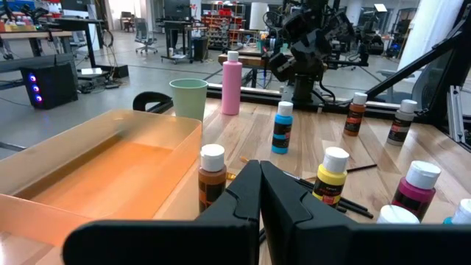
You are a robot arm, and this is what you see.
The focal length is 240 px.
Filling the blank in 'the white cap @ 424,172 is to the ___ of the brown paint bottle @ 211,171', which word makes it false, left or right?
left
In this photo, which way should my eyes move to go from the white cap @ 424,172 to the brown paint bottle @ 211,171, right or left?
left
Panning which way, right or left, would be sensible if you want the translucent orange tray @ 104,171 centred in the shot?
left
